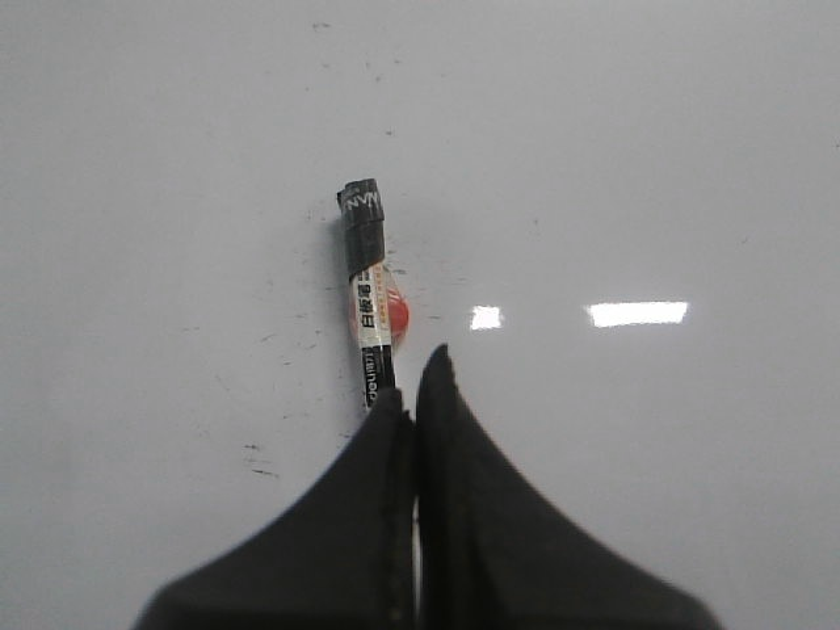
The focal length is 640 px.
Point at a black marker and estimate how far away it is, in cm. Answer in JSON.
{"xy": [360, 202], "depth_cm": 30.9}
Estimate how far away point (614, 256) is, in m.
0.34
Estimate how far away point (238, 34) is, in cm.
34.8
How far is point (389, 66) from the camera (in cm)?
34.7
